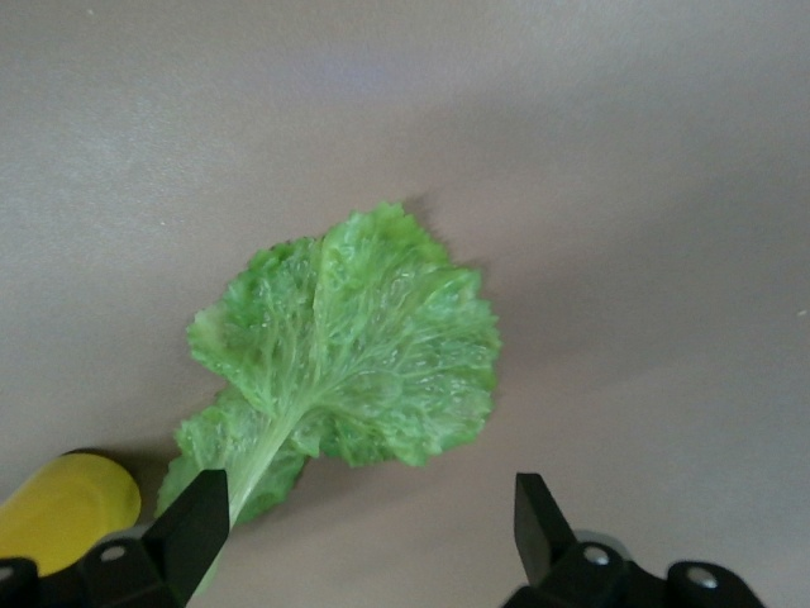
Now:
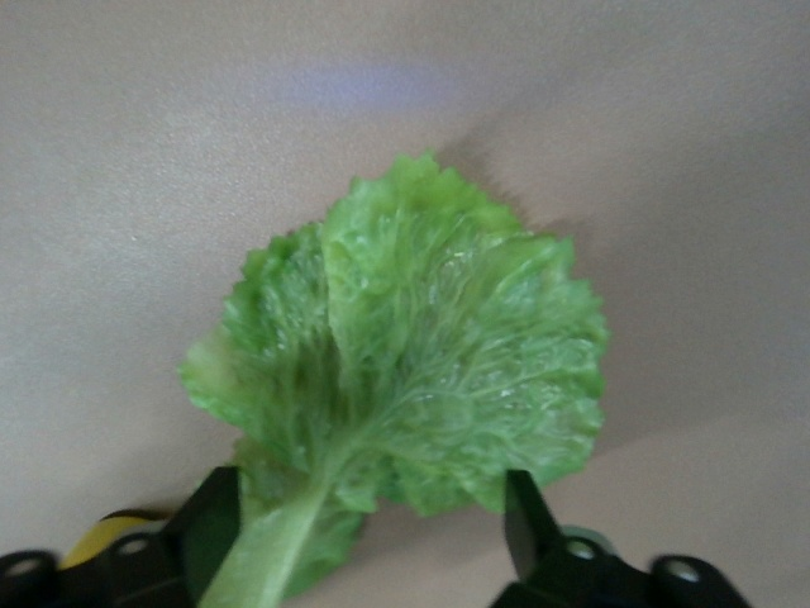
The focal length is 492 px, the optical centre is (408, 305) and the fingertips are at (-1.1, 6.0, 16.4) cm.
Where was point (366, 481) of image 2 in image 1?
[314, 433]
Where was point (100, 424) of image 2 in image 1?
[90, 370]
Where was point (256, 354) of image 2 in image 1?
[243, 328]
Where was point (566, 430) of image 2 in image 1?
[466, 412]
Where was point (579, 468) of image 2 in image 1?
[471, 440]
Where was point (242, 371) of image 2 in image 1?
[231, 339]
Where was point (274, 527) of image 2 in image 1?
[241, 459]
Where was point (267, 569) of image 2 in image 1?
[231, 490]
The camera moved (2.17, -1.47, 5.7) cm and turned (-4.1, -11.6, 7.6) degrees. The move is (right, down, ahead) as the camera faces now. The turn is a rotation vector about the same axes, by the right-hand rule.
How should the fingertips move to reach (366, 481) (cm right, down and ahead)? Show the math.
Match in image 1: (314, 433)
Lens distortion: small
With the camera's turn undone = (314, 433) rotated by (4.1, 11.6, -7.6) degrees = (430, 399)
Parallax in y = 399 - 481 = -82 px
Pixels from centre = 399 - 305 = 94 px
Depth = (focal length * move down - pixels from centre * move ahead) / parallax = (492 * (-1.47) - 94 * 5.7) / (-82) = (-723.24 - 535.8) / (-82) = -1259.04 / (-82) = 15.4 cm
Right of the camera = (x - centre x) * depth / focal length = (366 - 408) * 15.4 / 492 = -1.3 cm
Down from the camera = (y - centre y) * depth / focal length = (481 - 305) * 15.4 / 492 = 5.5 cm
Offset = (right, down, depth) - fingertips = (-1.3, 5.5, 15.4) - (-1.1, 6.0, 16.4) = (-0.2, -0.5, -1.0) cm
Is that point where the fingertips would close? yes
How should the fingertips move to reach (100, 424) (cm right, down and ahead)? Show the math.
Match in image 1: (90, 370)
Lens distortion: small
With the camera's turn undone = (90, 370) rotated by (4.1, 11.6, -7.6) degrees = (226, 361)
Parallax in x = 226 - 100 = 126 px
Pixels from centre = 226 - 408 = -182 px
Depth = (focal length * move right - pixels from centre * move ahead) / parallax = (492 * 2.17 - (-182) * 5.7) / 126 = (1067.64 - (-1037.4)) / 126 = 2105.04 / 126 = 16.7 cm
Right of the camera ~ -10.6 cm
Down from the camera ~ 4.1 cm
Offset = (right, down, depth) - fingertips = (-10.6, 4.1, 16.7) - (-1.1, 6.0, 16.4) = (-9.5, -1.9, 0.3) cm
Is that point where the fingertips would close? no
